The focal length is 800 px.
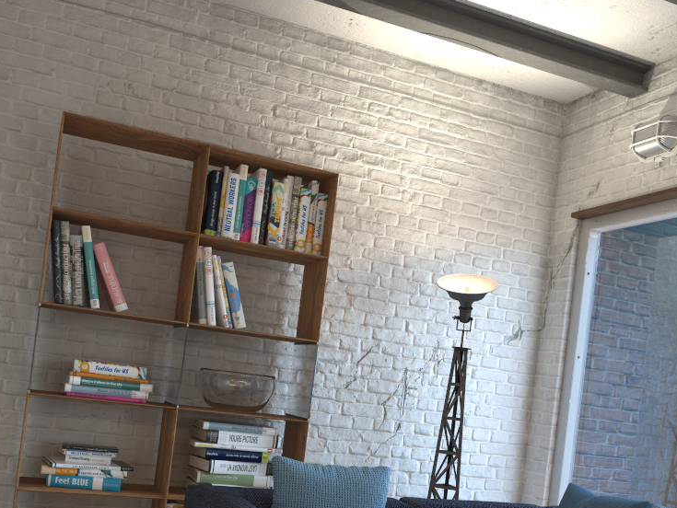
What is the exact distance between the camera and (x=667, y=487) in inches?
152

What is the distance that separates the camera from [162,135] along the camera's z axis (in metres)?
3.85

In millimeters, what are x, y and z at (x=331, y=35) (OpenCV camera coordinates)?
(-40, -1188, 4663)

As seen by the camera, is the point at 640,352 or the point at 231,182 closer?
the point at 231,182

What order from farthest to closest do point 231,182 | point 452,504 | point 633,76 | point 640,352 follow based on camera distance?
1. point 633,76
2. point 640,352
3. point 231,182
4. point 452,504

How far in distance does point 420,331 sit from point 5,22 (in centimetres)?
265

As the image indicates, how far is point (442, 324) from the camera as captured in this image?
186 inches

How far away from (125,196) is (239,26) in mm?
1104

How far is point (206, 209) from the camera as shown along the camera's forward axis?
3.98m

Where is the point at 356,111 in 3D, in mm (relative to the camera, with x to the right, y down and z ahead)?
(98, -783, 4668)

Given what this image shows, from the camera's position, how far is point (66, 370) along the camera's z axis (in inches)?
152

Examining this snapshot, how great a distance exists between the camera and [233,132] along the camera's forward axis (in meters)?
4.39

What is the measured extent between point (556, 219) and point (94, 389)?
2959 millimetres

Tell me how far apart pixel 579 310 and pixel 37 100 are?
3133 mm

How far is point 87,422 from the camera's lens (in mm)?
3946

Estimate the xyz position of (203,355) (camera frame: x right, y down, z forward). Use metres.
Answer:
(-0.71, 0.53, 4.20)

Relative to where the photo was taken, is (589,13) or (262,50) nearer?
(589,13)

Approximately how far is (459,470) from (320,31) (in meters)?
2.52

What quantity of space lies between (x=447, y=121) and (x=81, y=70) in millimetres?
2043

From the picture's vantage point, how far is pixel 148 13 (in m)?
4.30

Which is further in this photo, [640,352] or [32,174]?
[640,352]

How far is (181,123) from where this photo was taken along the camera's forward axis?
4297 millimetres

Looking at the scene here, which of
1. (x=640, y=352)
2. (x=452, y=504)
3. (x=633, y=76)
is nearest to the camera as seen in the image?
(x=452, y=504)
